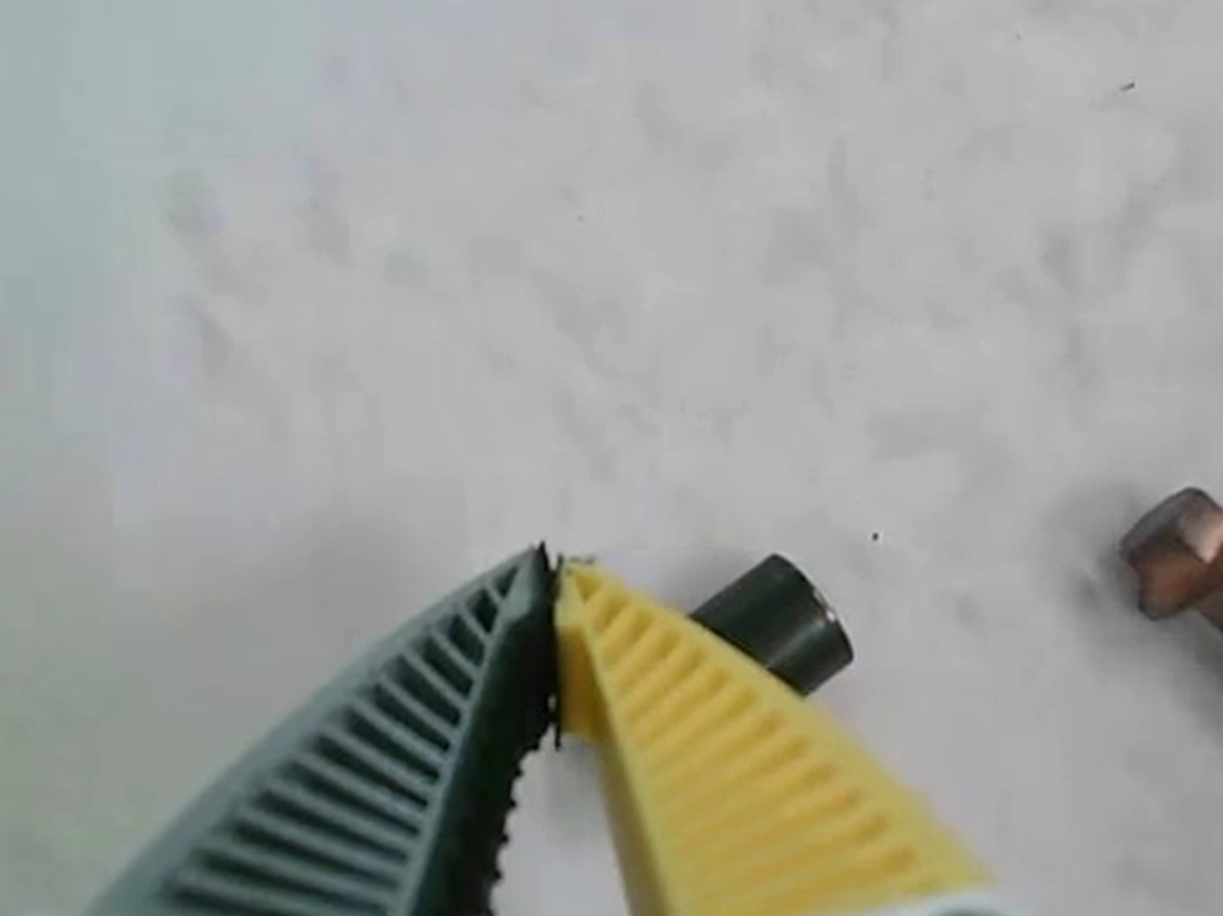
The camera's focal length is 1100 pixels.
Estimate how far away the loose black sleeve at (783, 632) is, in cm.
14.8
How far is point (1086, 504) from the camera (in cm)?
16.0
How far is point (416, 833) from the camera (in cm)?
8.9
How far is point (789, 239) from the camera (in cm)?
18.1
